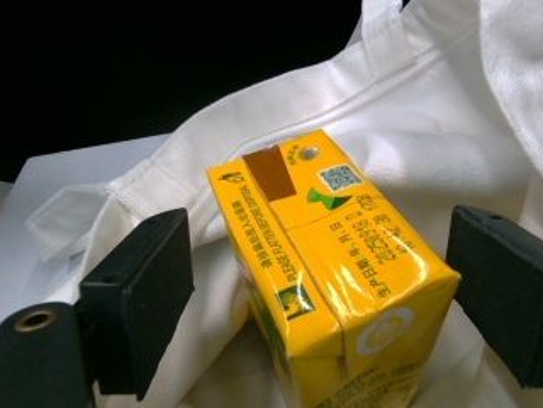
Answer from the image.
Find the distance between the carton located at (328, 272) and the point at (392, 311). Answer in a sentence. Answer: Taking depth into account, the carton located at (328, 272) and the point at (392, 311) are 1.5 cm apart.
How far is the carton located at (328, 272) from me, looking through this camera? Answer in a sentence. Answer: The carton located at (328, 272) lies at roughly 7.9 cm from the camera.
Looking at this photo, would you say the point at (392, 311) is nearer to the camera than the point at (474, 77)? Answer: yes
Which one is more in the foreground, the point at (350, 296) or the point at (104, 162)? Answer in a sentence. Answer: Looking at the point at (350, 296) and the point at (104, 162), the camera sits closer to the point at (350, 296).
Need to know the nearer one: the point at (129, 189) or the point at (535, 378). Answer in a sentence. Answer: Looking at the point at (129, 189) and the point at (535, 378), what sits nearer the lens is the point at (535, 378).
What's the distance to the point at (537, 386) from the camera position? Answer in a sentence. Answer: The scene depth at the point at (537, 386) is 6.7 cm.
The point at (535, 378) from the point at (129, 189), distance? Answer in a sentence. Answer: distance from the point at (535, 378) to the point at (129, 189) is roughly 12.9 cm
